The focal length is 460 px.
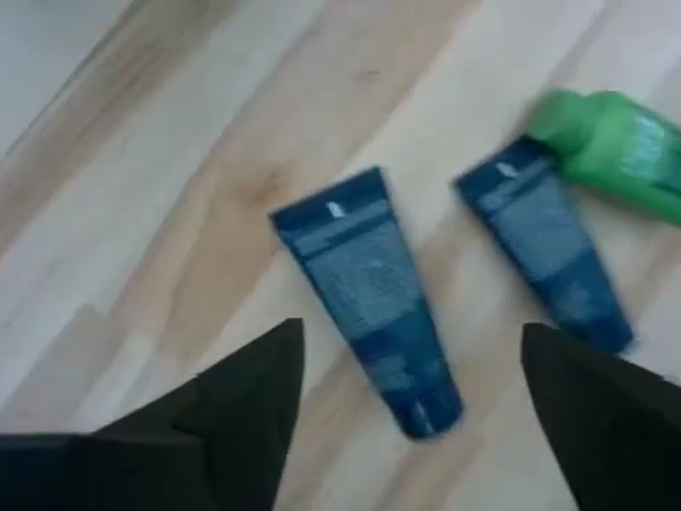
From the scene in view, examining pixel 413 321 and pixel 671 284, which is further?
pixel 671 284

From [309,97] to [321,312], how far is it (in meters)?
0.082

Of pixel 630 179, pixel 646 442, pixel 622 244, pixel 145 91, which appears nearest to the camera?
pixel 646 442

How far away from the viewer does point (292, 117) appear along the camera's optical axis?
0.167 metres

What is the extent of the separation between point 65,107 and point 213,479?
0.136 meters

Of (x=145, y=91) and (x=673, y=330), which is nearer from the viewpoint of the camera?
(x=145, y=91)

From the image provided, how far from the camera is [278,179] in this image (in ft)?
0.559

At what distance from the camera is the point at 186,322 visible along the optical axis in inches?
6.78

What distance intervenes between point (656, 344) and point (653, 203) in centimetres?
9.0

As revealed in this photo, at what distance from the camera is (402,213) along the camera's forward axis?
18.4cm

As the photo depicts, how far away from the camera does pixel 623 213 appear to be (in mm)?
212

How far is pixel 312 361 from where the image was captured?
7.37 inches

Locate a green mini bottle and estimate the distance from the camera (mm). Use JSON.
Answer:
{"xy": [639, 138], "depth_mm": 175}

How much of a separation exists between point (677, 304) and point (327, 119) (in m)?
0.210

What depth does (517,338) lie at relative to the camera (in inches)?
8.28

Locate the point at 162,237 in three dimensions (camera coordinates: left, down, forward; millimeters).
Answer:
(62, -6, 164)

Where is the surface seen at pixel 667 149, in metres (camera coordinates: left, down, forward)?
(-0.135, -0.044, 0.180)

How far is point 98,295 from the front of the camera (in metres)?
0.163
